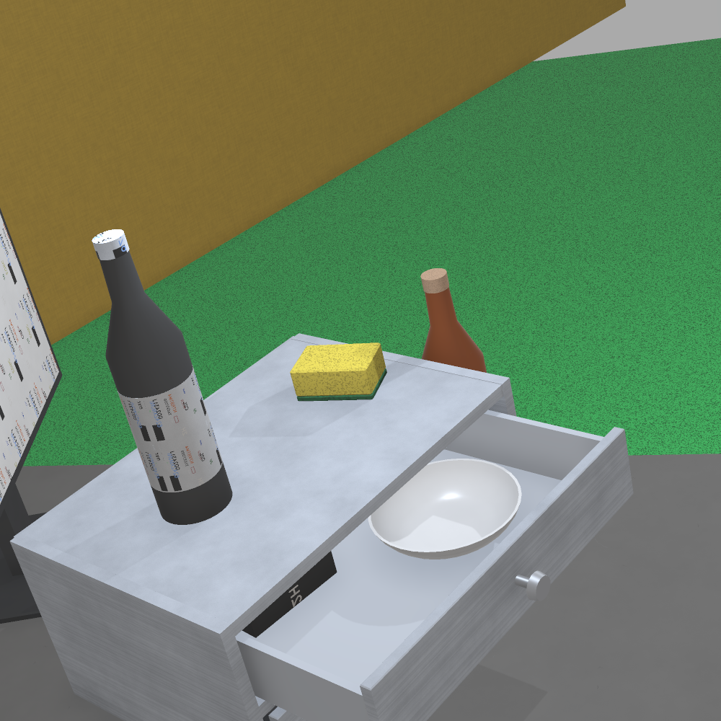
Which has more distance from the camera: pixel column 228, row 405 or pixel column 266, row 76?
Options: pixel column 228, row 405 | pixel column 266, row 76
pixel column 266, row 76

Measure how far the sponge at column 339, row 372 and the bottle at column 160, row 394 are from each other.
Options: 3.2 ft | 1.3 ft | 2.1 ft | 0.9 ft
0.9 ft

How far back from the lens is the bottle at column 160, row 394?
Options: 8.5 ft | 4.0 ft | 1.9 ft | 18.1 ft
4.0 ft

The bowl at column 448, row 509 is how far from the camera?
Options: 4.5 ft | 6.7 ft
4.5 ft

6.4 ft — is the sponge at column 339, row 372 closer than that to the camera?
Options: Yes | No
Yes

